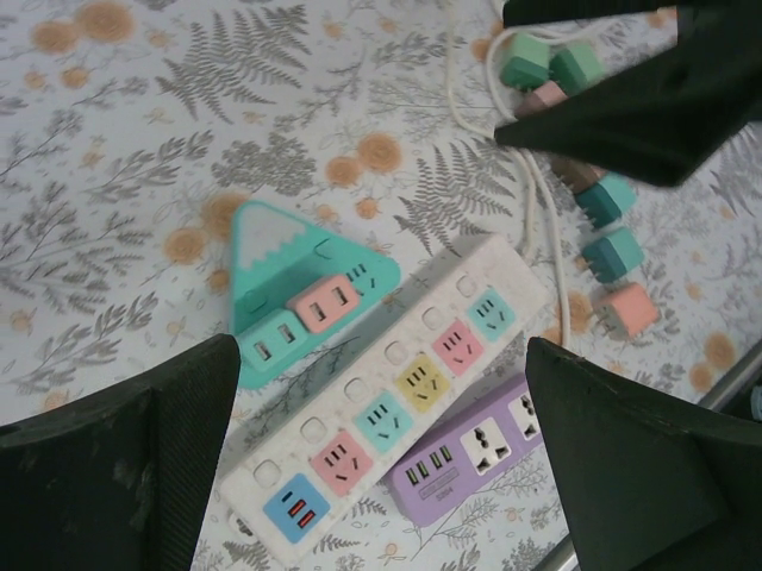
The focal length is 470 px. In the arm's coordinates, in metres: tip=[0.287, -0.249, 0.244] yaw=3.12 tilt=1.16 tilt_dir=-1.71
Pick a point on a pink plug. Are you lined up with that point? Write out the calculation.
Pink plug: at (324, 302)
Where the gripper would land, going straight down: (302, 387)
Gap right in the picture ~ 0.002 m
Gap up in the picture ~ 0.049 m
Picture right, in the arm's axes = (cos(yaw), sin(yaw)) = (cos(3.12), sin(3.12)) = (-1.000, 0.022)
Picture up, in the arm's axes = (-sin(yaw), cos(yaw)) = (-0.022, -1.000)
Move = gap right * picture right + gap up * picture up = 0.002 * (-1.000, 0.022) + 0.049 * (-0.022, -1.000) = (-0.003, -0.049) m
Target = tip + move = (0.287, -0.249) + (-0.003, -0.049) = (0.284, -0.298) m
Distance to move = sqrt((-0.003)**2 + (-0.049)**2) = 0.049 m
Lined up (within 0.02 m)? 0.049 >= 0.02, so no
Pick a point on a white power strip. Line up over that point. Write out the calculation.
White power strip: at (393, 411)
Where the gripper would land, going straight down: (302, 387)
Gap right in the picture ~ 0.065 m
Gap up in the picture ~ -0.018 m
Picture right, in the arm's axes = (cos(yaw), sin(yaw)) = (cos(3.12), sin(3.12)) = (-1.000, 0.022)
Picture up, in the arm's axes = (-sin(yaw), cos(yaw)) = (-0.022, -1.000)
Move = gap right * picture right + gap up * picture up = 0.065 * (-1.000, 0.022) + (-0.018) * (-0.022, -1.000) = (-0.065, 0.019) m
Target = tip + move = (0.287, -0.249) + (-0.065, 0.019) = (0.222, -0.230) m
Distance to move = sqrt((-0.065)**2 + 0.019**2) = 0.068 m
Already lined up (within 0.02 m)? 0.068 >= 0.02, so no
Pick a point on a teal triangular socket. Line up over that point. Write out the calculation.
Teal triangular socket: at (267, 244)
Where the gripper would land, going straight down: (302, 387)
Gap right in the picture ~ -0.036 m
Gap up in the picture ~ 0.097 m
Picture right, in the arm's axes = (cos(yaw), sin(yaw)) = (cos(3.12), sin(3.12)) = (-1.000, 0.022)
Picture up, in the arm's axes = (-sin(yaw), cos(yaw)) = (-0.022, -1.000)
Move = gap right * picture right + gap up * picture up = -0.036 * (-1.000, 0.022) + 0.097 * (-0.022, -1.000) = (0.034, -0.098) m
Target = tip + move = (0.287, -0.249) + (0.034, -0.098) = (0.321, -0.347) m
Distance to move = sqrt(0.034**2 + (-0.098)**2) = 0.104 m
Already lined up (within 0.02 m)? 0.104 >= 0.02, so no
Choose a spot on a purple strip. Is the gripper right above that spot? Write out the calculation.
Purple strip: at (488, 458)
Where the gripper would land, going straight down: (302, 387)
Gap right in the picture ~ 0.143 m
Gap up in the picture ~ -0.053 m
Picture right, in the arm's axes = (cos(yaw), sin(yaw)) = (cos(3.12), sin(3.12)) = (-1.000, 0.022)
Picture up, in the arm's axes = (-sin(yaw), cos(yaw)) = (-0.022, -1.000)
Move = gap right * picture right + gap up * picture up = 0.143 * (-1.000, 0.022) + (-0.053) * (-0.022, -1.000) = (-0.142, 0.056) m
Target = tip + move = (0.287, -0.249) + (-0.142, 0.056) = (0.145, -0.193) m
Distance to move = sqrt((-0.142)**2 + 0.056**2) = 0.153 m
Lined up (within 0.02 m)? 0.153 >= 0.02, so no
